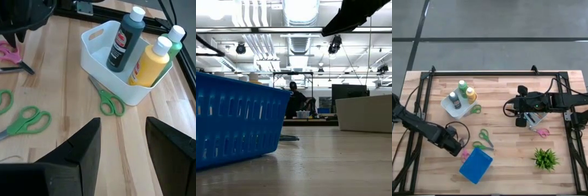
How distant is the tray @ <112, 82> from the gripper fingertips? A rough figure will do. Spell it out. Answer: two hundred ninety-one millimetres
